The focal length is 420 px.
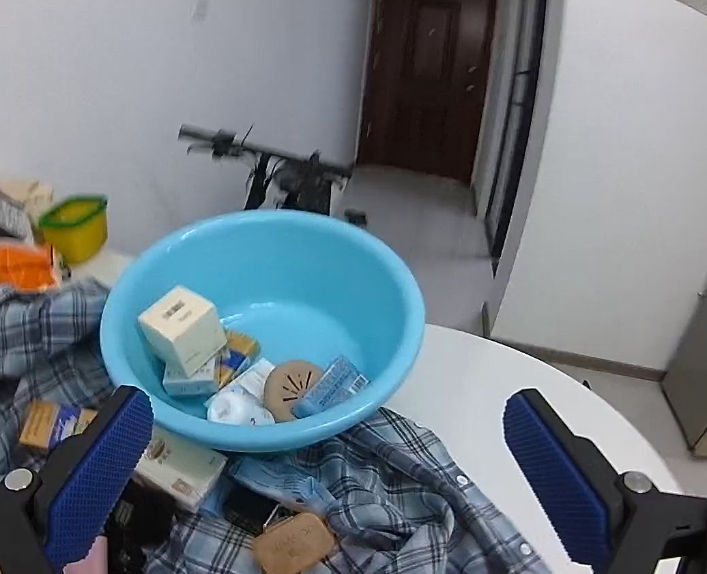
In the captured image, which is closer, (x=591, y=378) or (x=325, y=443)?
(x=325, y=443)

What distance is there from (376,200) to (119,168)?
2.514 metres

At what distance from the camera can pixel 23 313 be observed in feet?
1.052

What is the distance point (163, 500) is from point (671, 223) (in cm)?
182.9

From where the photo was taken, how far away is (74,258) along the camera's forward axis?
2.004 feet

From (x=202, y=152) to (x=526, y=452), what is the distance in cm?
163.3

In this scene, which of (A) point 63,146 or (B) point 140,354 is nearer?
(B) point 140,354

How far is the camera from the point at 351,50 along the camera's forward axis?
10.257 feet

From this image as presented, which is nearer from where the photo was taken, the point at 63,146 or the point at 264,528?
the point at 264,528

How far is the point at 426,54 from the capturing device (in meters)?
3.580

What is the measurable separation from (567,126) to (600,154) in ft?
0.547

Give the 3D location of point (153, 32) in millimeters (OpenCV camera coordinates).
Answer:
(-596, -773, 994)

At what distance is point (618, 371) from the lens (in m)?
1.697

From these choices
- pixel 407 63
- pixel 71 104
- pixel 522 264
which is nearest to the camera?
pixel 71 104

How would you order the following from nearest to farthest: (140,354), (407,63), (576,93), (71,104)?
1. (140,354)
2. (71,104)
3. (576,93)
4. (407,63)

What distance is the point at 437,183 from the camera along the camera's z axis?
13.411ft

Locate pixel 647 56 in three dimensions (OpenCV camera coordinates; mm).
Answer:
(1093, -813, 1069)

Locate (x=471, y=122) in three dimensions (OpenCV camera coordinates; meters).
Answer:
(1.185, -1.612, 3.814)

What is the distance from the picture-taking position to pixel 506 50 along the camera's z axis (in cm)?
281.3

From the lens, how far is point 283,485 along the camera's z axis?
303 mm

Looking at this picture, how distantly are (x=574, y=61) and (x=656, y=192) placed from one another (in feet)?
1.962

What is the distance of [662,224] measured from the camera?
52.90 inches

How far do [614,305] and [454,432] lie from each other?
4.981ft
